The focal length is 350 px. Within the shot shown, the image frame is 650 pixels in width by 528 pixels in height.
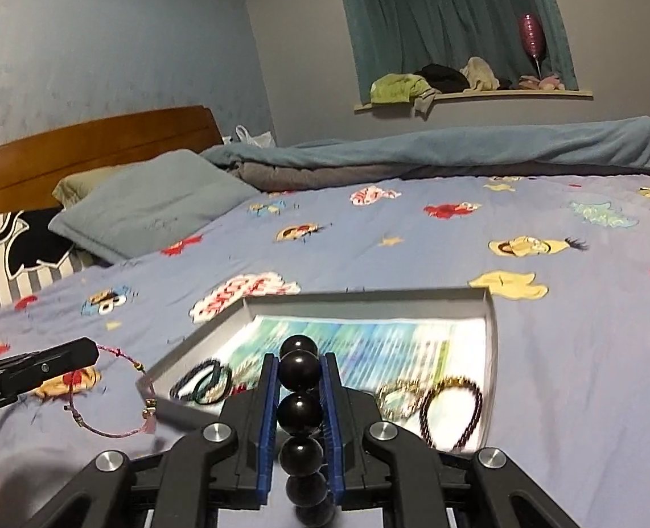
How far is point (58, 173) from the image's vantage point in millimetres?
1037

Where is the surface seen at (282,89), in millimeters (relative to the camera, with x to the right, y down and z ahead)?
(-290, -1298, 2354)

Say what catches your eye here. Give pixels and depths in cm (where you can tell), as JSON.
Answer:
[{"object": "cartoon bedsheet", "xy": [585, 363], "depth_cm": 21.6}, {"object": "black bead bracelet", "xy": [301, 409]}, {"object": "thin pink cord bracelet", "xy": [113, 392]}, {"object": "gold-toned chain", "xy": [400, 397]}, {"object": "dark beaded ring", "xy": [452, 412]}]

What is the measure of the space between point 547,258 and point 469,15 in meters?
2.677

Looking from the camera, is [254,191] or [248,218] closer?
[248,218]

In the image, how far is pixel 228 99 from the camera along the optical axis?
80.22 inches

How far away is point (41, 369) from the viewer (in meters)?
0.152

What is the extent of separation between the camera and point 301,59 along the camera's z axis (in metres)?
2.207

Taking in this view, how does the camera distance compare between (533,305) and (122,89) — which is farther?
(122,89)

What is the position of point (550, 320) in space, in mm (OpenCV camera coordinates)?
(220, 50, 286)

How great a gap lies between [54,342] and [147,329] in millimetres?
206

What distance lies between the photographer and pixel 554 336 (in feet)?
0.859

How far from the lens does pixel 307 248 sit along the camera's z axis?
0.662 metres

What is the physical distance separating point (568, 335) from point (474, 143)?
92.6 centimetres

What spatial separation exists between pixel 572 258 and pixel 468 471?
45.1 cm

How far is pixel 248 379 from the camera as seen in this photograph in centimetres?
31.3

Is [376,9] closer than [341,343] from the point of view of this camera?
No

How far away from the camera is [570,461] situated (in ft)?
0.480
